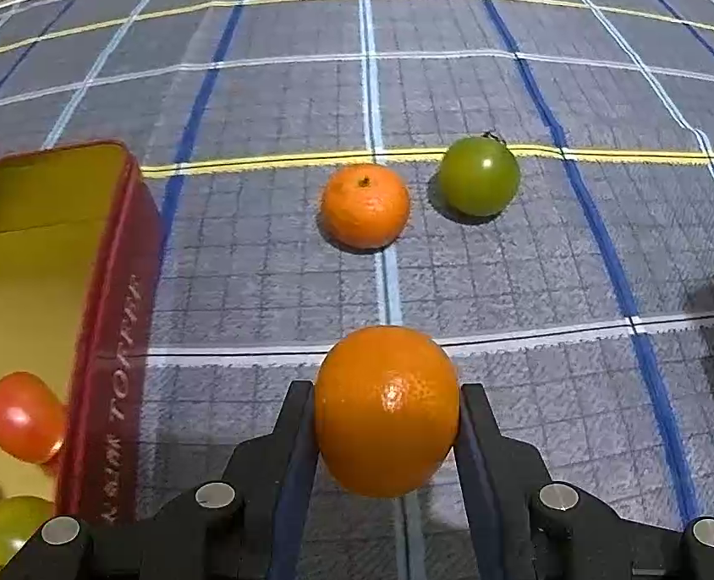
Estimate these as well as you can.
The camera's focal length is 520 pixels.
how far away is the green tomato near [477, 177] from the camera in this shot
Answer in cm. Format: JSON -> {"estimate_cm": 21.3}
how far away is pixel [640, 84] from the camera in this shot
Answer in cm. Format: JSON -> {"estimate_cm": 30.6}
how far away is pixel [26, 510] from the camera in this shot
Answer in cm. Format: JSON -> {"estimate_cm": 13.3}
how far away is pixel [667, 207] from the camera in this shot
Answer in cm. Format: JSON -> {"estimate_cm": 23.6}
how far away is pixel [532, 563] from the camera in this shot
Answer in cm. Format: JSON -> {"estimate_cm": 6.5}
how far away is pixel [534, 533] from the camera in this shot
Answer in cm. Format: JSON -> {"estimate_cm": 7.1}
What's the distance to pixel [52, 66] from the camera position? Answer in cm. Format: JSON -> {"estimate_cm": 34.7}
